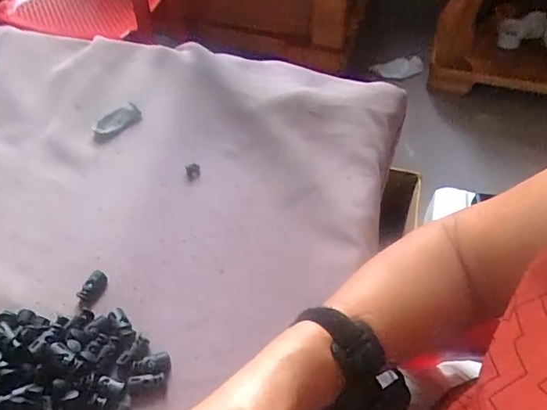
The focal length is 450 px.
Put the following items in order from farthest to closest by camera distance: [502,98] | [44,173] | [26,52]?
1. [502,98]
2. [26,52]
3. [44,173]

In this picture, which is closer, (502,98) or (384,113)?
(384,113)

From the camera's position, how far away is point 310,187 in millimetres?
450

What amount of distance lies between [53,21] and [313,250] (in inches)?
45.72

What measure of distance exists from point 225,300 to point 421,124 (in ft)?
3.870

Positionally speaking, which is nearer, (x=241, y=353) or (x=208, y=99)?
(x=241, y=353)

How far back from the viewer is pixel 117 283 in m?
0.393

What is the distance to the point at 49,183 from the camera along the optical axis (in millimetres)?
474

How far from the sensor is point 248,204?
435 mm

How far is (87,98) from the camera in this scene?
55.4cm

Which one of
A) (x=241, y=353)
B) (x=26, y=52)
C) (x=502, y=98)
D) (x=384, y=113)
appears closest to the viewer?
(x=241, y=353)

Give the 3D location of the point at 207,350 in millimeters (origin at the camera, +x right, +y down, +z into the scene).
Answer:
(-52, 114, 355)

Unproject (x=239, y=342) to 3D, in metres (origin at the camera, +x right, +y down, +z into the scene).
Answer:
(-0.027, 0.109, 0.360)

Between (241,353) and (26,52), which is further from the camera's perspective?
(26,52)

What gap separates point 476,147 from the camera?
1476mm

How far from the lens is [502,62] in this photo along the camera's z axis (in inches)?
51.24

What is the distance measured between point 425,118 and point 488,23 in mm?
302

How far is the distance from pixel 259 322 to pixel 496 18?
1.185 m

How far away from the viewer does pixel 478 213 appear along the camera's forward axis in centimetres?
34.1

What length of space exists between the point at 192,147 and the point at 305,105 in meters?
0.136

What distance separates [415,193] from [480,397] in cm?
65.0

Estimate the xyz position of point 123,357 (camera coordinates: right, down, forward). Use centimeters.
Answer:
(-11.4, 11.6, 34.3)

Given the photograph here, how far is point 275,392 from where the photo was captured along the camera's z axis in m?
0.246
